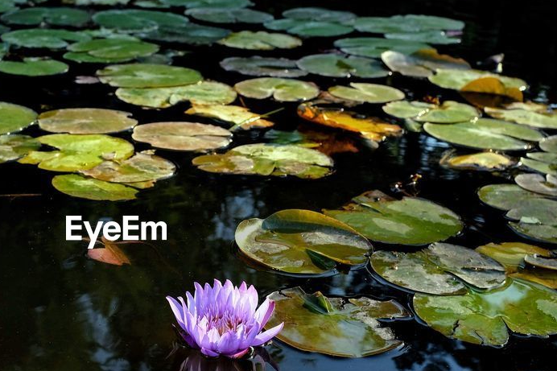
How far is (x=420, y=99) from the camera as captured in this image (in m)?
2.87

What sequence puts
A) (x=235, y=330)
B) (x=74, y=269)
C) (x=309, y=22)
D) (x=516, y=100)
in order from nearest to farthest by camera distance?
1. (x=235, y=330)
2. (x=74, y=269)
3. (x=516, y=100)
4. (x=309, y=22)

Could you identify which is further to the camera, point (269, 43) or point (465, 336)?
point (269, 43)

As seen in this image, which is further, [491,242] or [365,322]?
[491,242]

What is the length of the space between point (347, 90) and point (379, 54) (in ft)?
1.95

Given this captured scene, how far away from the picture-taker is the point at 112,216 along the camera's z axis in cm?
180

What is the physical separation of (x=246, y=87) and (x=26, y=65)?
2.92 ft

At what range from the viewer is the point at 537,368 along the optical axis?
4.56ft

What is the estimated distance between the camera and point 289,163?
2151 millimetres

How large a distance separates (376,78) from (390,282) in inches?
63.9

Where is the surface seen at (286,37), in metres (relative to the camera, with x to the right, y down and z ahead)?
(0.03, -0.70, 3.56)

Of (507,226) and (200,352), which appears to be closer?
(200,352)

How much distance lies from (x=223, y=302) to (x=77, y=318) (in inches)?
11.9

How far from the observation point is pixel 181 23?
3698 mm

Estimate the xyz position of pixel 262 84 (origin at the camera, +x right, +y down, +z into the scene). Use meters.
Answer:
(-0.06, -0.38, 2.83)

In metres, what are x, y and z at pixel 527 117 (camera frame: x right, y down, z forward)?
(0.87, -0.24, 2.73)

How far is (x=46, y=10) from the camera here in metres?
3.80

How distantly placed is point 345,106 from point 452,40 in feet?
4.48

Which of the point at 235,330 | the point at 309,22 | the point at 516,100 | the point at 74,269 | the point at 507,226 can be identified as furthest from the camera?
the point at 309,22

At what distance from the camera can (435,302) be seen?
152 centimetres

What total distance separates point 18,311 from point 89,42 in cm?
207

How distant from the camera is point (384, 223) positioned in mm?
1822

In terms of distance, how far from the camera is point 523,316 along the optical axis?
150 centimetres
